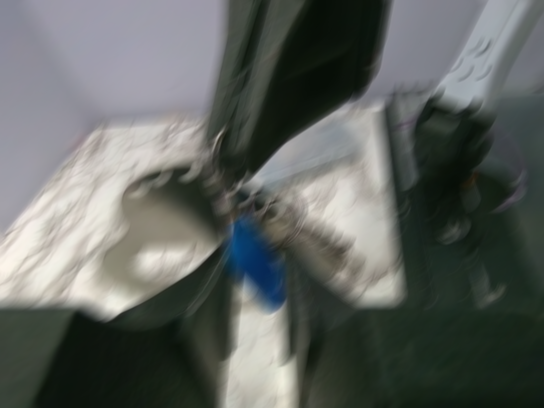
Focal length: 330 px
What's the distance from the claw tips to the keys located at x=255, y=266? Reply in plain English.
The gap between the jaw tips and the keys located at x=255, y=266 is about 0.022 m.
